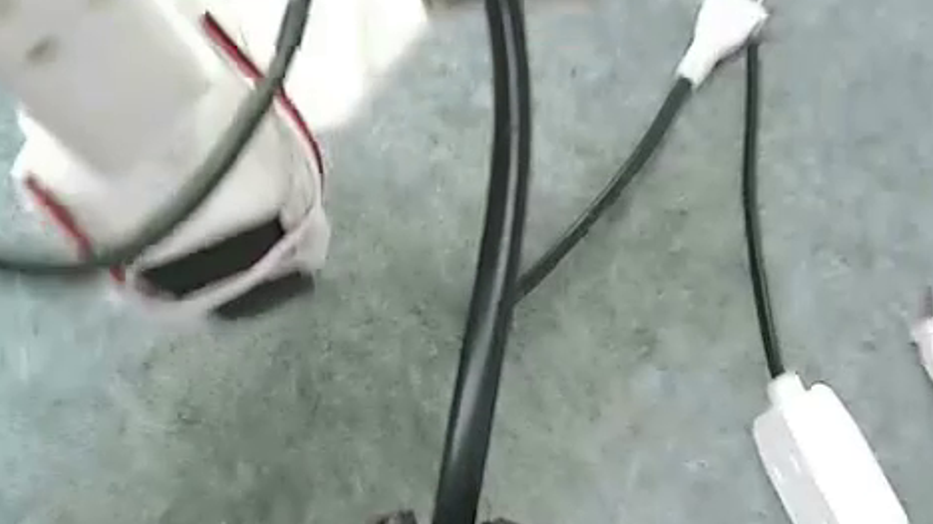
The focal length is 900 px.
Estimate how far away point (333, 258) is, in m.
0.292
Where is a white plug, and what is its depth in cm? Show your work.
Location: (822, 467)
Endpoints: (777, 489), (867, 442)
Size in pixels = √((867 − 777)² + (489 − 442)²) = 102 px
Actual size ≈ 3.1 cm
Depth = focal length × actual size ÷ size in pixels = 900 × 3.1 ÷ 102 = 27.4 cm
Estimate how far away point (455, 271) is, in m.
0.297
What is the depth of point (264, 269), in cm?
19.8
